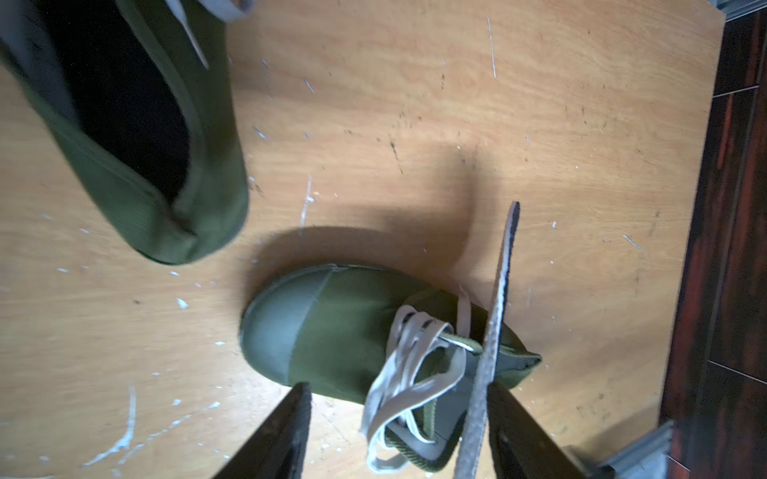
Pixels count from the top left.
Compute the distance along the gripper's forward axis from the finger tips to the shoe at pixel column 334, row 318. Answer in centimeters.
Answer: 8.6 cm
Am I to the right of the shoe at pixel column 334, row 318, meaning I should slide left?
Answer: yes
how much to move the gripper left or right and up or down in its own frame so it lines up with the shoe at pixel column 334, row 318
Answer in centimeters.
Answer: left by 4.1 cm, then down by 4.5 cm
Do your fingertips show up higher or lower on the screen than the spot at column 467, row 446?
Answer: higher
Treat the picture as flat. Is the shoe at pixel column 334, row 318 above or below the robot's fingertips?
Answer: above
